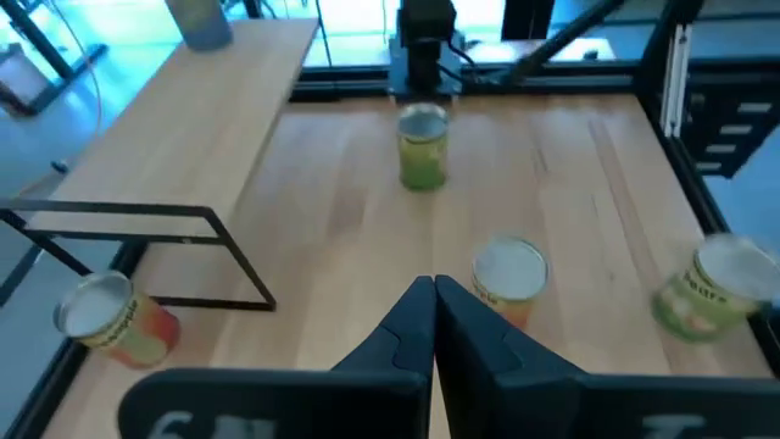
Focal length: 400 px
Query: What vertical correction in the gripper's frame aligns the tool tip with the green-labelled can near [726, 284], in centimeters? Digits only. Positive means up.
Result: -10.7
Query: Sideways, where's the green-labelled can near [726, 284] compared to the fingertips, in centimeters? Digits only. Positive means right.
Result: 27.2
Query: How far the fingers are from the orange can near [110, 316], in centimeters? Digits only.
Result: 37.5
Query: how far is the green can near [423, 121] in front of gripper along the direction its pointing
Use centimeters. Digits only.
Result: 42.6
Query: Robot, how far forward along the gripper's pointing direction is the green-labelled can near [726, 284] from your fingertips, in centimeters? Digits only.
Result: 19.8
